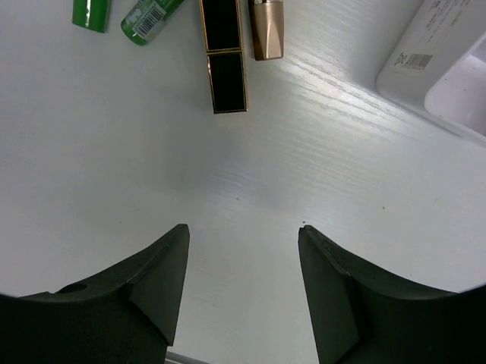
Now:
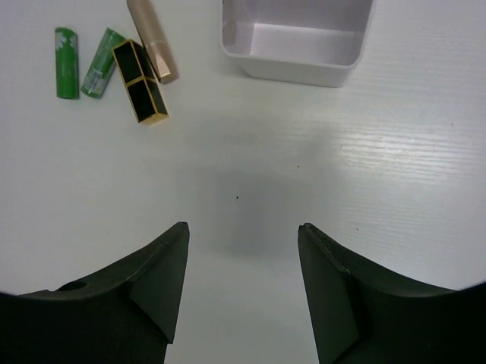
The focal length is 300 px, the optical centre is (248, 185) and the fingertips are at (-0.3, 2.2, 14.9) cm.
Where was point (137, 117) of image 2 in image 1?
[214, 107]
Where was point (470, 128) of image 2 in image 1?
out of view
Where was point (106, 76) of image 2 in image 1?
[169, 16]
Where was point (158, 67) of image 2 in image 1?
[267, 41]
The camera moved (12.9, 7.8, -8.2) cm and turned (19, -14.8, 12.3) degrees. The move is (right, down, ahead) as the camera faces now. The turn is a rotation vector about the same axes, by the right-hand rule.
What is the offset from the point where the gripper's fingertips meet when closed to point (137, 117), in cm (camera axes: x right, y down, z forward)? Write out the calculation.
Match in image 1: (214, 107)
Lens distortion: small
With the camera's turn undone = (214, 107) rotated by (-19, 14.8, -12.3) degrees = (287, 208)
Parallax in x = 287 - 137 = 150 px
Pixels from centre = 287 - 248 = 39 px
Depth = (focal length * move right - pixels from centre * move ahead) / parallax = (300 * 12.9 - 39 * (-8.2)) / 150 = (3870 - (-319.8)) / 150 = 4189.8 / 150 = 27.9 cm
Right of the camera = (x - centre x) * depth / focal length = (137 - 248) * 27.9 / 300 = -10.3 cm
Down from the camera = (y - centre y) * depth / focal length = (117 - 185) * 27.9 / 300 = -6.3 cm
Offset = (right, down, depth) - fingertips = (-10.3, -6.3, 27.9) - (-0.3, 2.2, 14.9) = (-10.0, -8.5, 13.0) cm
Between the fingers? no
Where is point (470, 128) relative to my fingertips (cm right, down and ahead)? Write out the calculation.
Match in image 1: out of view, so can't triangulate
Depth: about 23.8 cm
Right of the camera: about 17.9 cm
Down from the camera: about -4.6 cm
Offset = (right, down, depth) - fingertips = (17.9, -4.6, 23.8) - (-0.3, 2.2, 14.9) = (18.2, -6.8, 8.9) cm
Between the fingers? no
